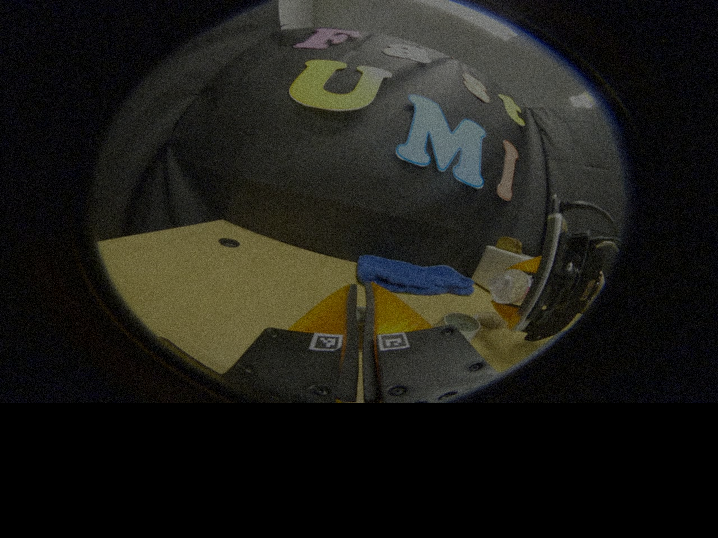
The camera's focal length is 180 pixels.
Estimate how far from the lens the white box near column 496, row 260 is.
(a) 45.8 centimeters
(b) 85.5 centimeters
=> (a) 45.8 centimeters
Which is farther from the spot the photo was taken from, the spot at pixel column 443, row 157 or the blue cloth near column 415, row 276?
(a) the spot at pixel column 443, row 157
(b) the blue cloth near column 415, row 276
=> (a) the spot at pixel column 443, row 157
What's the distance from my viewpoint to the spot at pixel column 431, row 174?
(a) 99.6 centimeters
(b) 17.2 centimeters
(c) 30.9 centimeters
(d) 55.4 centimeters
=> (d) 55.4 centimeters
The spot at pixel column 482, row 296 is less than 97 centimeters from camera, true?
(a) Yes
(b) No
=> (a) Yes
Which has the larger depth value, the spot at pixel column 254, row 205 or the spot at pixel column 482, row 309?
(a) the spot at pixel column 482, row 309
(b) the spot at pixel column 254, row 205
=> (b) the spot at pixel column 254, row 205
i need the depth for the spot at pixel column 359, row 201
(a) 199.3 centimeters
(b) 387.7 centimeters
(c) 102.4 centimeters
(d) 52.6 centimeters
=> (d) 52.6 centimeters
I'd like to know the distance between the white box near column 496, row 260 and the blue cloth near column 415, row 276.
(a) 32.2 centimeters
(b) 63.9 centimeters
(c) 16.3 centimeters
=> (a) 32.2 centimeters
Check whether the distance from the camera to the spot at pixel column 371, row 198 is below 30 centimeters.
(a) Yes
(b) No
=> (b) No
